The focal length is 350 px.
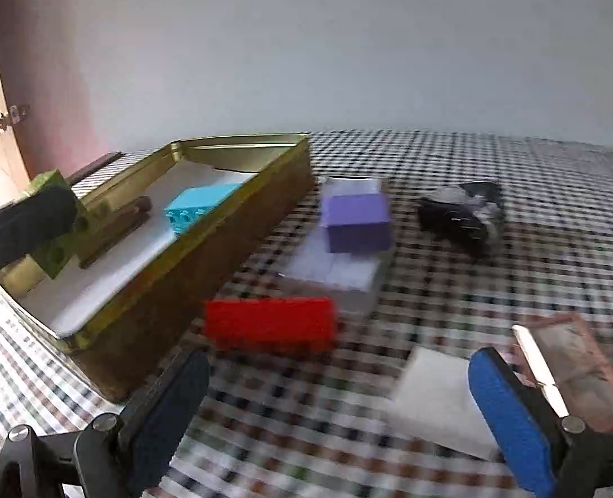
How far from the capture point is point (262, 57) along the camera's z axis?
0.497m

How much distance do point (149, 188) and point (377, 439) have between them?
1.195 ft

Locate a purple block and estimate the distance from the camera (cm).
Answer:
(356, 221), 18.9 cm

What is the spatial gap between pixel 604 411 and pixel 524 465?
0.076m

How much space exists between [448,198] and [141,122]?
67.0cm

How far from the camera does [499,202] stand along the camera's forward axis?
205mm

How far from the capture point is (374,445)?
124mm

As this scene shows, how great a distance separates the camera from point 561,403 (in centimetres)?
10.1

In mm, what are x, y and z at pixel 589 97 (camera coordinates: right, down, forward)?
(401, -225, 338)

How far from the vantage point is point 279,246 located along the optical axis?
10.26 inches

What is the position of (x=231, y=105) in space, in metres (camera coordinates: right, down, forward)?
(-0.137, -0.252, 0.566)

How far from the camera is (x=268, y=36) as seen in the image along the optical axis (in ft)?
1.551

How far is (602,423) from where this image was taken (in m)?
0.085

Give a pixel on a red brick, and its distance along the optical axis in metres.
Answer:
[272, 322], 0.152 metres

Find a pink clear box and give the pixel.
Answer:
[581, 373]

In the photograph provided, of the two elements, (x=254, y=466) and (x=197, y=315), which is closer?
(x=254, y=466)

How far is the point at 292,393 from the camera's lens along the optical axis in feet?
0.501

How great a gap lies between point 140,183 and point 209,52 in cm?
30.7

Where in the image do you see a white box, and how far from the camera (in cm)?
[334,274], 18.7 cm

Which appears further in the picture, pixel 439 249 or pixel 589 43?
pixel 589 43
